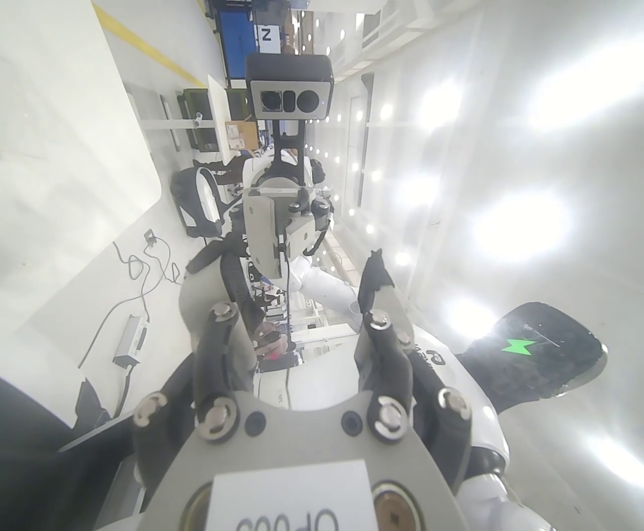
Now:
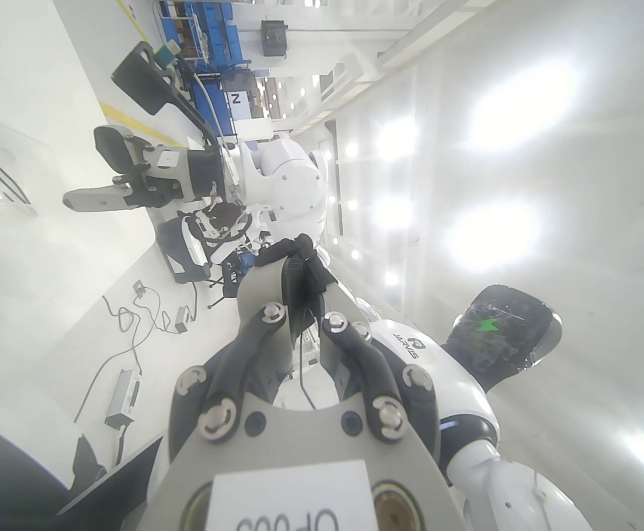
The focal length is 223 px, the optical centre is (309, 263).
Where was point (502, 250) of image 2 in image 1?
[528, 248]
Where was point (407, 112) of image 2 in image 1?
[459, 72]
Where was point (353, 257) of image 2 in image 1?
[368, 231]
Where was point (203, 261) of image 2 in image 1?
[215, 218]
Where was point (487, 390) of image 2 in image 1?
[499, 412]
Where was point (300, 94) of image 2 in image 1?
[339, 36]
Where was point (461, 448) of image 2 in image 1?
[469, 477]
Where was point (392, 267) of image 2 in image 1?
[406, 248]
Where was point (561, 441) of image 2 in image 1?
[535, 435]
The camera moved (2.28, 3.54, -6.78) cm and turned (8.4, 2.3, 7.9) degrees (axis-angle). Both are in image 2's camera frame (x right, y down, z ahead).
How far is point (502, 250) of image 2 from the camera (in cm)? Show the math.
Same point in image 1: (528, 248)
Lens distortion: small
Corrected for the turn = (528, 248) rotated by (-8.4, -2.3, -7.9) degrees = (508, 253)
Disparity in x = 508 - 502 = 6 px, too small to triangulate
Estimated depth ≈ 351.2 cm
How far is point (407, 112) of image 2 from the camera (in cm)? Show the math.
Same point in image 1: (459, 72)
Lens distortion: small
Corrected for the turn = (459, 72) rotated by (-8.4, -2.3, -7.9) degrees = (410, 111)
Disparity in x = 410 - 407 = 3 px, too small to triangulate
Estimated depth ≈ 450.1 cm
